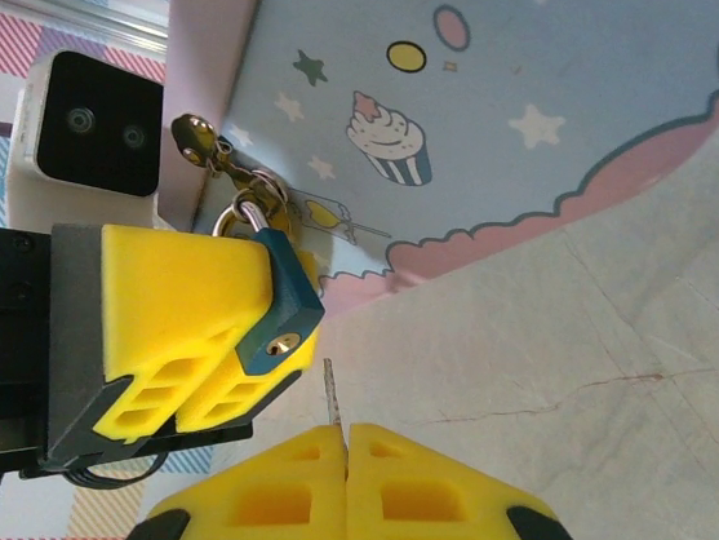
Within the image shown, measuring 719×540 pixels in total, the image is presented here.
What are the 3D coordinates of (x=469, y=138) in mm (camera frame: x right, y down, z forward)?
(17, -20, 78)

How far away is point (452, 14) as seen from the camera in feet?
0.209

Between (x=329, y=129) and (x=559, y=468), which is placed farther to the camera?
(x=559, y=468)

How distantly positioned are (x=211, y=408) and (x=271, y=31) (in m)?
0.097

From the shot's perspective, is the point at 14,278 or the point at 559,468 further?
the point at 559,468

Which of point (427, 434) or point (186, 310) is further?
point (427, 434)

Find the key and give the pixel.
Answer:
(332, 398)

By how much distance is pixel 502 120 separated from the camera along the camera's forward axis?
7.5 centimetres

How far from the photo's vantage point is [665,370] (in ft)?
0.442

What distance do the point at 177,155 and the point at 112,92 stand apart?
0.185 ft

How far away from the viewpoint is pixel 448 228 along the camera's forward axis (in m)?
0.095

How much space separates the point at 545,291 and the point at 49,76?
6.88 inches

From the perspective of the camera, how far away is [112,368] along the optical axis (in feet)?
0.330

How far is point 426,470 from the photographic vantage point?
74mm

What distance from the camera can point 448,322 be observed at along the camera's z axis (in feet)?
0.749

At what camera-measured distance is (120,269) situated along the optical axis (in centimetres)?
10.5

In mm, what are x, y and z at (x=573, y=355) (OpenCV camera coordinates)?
(67, 27, 162)

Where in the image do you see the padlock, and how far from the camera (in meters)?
(287, 301), 0.106 meters

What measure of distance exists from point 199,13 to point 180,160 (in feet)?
0.182
